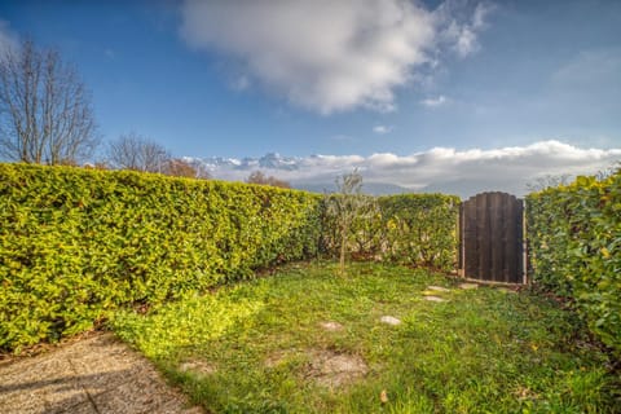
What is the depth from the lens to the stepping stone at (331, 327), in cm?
321.9
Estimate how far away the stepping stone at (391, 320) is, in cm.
338.9
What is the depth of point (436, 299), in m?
4.342
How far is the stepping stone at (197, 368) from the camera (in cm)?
233.8
